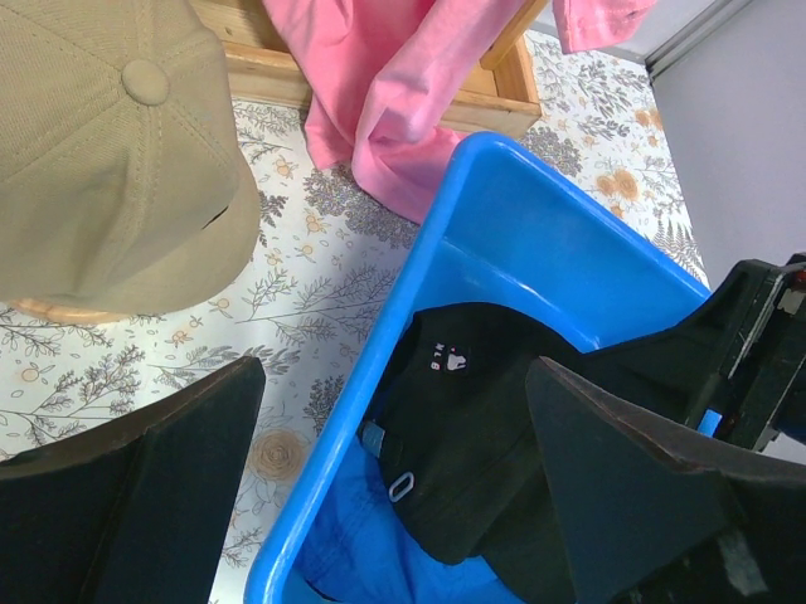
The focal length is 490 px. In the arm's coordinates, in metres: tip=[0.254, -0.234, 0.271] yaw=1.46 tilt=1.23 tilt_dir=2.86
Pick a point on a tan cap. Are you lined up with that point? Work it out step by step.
Tan cap: pixel (130, 204)
Spot straight below the gripper: (254, 429)
Offset right in the picture ≈ -0.087 m
Offset up in the picture ≈ 0.075 m
Picture right, in the arm's axes = (cos(yaw), sin(yaw)) = (cos(1.46), sin(1.46)) = (0.111, 0.994)
Picture up, in the arm's axes = (-sin(yaw), cos(yaw)) = (-0.994, 0.111)
Move = offset right * picture right + offset up * picture up = -0.087 * (0.111, 0.994) + 0.075 * (-0.994, 0.111) = (-0.084, -0.078) m
Target = tip + move = (0.254, -0.234) + (-0.084, -0.078) = (0.170, -0.312) m
Length of the move = sqrt((-0.084)^2 + (-0.078)^2) = 0.115 m
Lined up (within 0.02 m)? 0.115 >= 0.02, so no
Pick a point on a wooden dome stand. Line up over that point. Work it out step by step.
Wooden dome stand: pixel (38, 308)
Spot straight below the gripper: (254, 429)
Offset right in the picture ≈ -0.150 m
Offset up in the picture ≈ 0.071 m
Picture right, in the arm's axes = (cos(yaw), sin(yaw)) = (cos(1.46), sin(1.46)) = (0.111, 0.994)
Picture up, in the arm's axes = (-sin(yaw), cos(yaw)) = (-0.994, 0.111)
Move = offset right * picture right + offset up * picture up = -0.150 * (0.111, 0.994) + 0.071 * (-0.994, 0.111) = (-0.087, -0.141) m
Target = tip + move = (0.254, -0.234) + (-0.087, -0.141) = (0.167, -0.375) m
Length of the move = sqrt((-0.087)^2 + (-0.141)^2) = 0.166 m
Lined up to begin with (within 0.02 m)? 0.166 >= 0.02, so no
